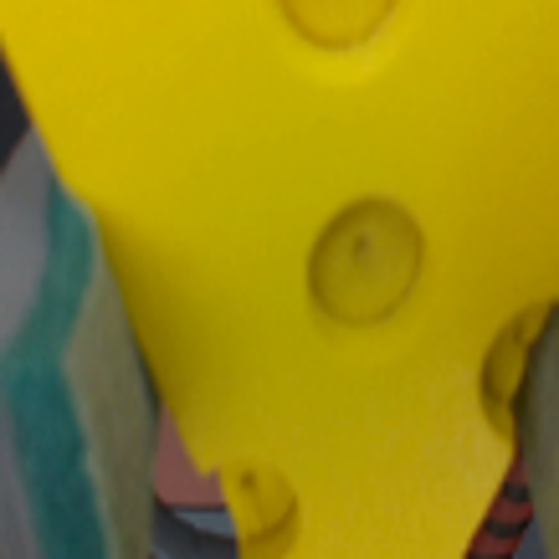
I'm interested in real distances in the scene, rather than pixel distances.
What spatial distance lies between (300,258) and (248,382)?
15 mm

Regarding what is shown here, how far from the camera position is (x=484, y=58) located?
63mm

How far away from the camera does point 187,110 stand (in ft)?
0.205

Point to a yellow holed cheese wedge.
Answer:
[346, 248]

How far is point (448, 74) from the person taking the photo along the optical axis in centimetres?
6.3

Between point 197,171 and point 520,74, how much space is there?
0.034 m

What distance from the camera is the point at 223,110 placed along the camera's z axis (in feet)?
0.206

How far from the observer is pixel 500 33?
6.2 centimetres

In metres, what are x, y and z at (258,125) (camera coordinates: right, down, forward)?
(-0.002, -0.012, 0.064)

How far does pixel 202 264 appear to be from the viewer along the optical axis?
7.0 centimetres

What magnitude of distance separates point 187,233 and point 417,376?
0.107 feet

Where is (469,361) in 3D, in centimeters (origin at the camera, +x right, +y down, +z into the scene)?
(2.4, 0.8, 7.9)

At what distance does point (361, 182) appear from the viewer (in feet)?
0.220

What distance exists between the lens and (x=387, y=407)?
8.1 centimetres

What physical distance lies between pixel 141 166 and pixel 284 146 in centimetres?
1.5
